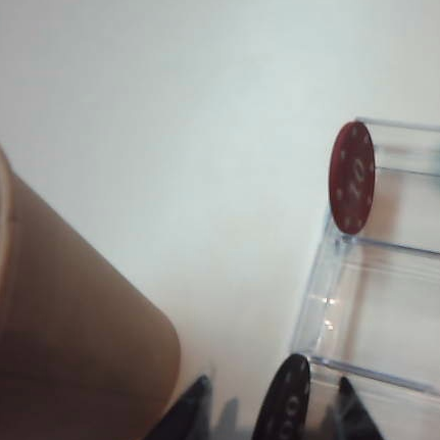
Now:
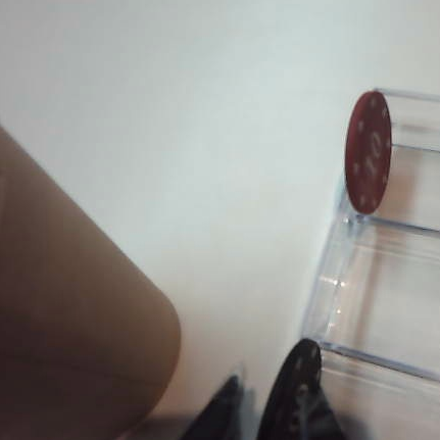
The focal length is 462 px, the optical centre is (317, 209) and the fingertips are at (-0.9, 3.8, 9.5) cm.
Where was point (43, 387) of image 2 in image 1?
[54, 405]
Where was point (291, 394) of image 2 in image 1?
[281, 406]
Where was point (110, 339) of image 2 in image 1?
[114, 359]
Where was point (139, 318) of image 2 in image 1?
[139, 337]
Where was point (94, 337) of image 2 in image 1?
[99, 358]
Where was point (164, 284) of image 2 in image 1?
[163, 302]
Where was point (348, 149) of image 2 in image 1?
[331, 176]
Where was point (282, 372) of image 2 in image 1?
[272, 385]
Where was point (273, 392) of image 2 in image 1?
[265, 405]
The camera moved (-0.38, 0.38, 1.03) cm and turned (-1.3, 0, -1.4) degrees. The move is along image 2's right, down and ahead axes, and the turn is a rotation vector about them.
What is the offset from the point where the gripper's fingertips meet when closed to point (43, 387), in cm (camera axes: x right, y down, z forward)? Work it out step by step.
In image 1: (54, 405)
Lens distortion: small, but the point shifts too little to triangulate reliably
Depth ≈ 8.4 cm
Right of the camera = (x − centre x) × depth / focal length = (43 − 317) × 8.4 / 462 = -5.0 cm
Down from the camera = (y − centre y) × depth / focal length = (387 − 209) × 8.4 / 462 = 3.2 cm
From the fingertips = (right, down, depth) − fingertips = (-5.0, 3.2, 8.4) − (-0.9, 3.8, 9.5) = (-4.1, -0.6, -1.1) cm
Would the fingertips close on that exact spot? maybe
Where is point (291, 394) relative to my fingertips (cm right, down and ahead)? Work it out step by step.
In image 1: (281, 406)
Lens distortion: small
Corrected for the turn = (281, 406) rotated by (1.3, 0, 1.4) degrees = (277, 393)
Shift in x = 277 − 291 = -14 px
Pixels from centre = 277 − 317 = -40 px
Depth = (focal length × move right − pixels from centre × move ahead) / shift = (462 × (-0.38) − (-40) × 1.03) / (-14) = (-175.56 − (-41.2)) / (-14) = -134.36 / (-14) = 9.6 cm
Right of the camera = (x − centre x) × depth / focal length = (291 − 317) × 9.6 / 462 = -0.5 cm
Down from the camera = (y − centre y) × depth / focal length = (394 − 209) × 9.6 / 462 = 3.8 cm
From the fingertips = (right, down, depth) − fingertips = (-0.5, 3.8, 9.6) − (-0.9, 3.8, 9.5) = (0.4, 0.0, 0.1) cm
Would the fingertips close on that exact spot? yes
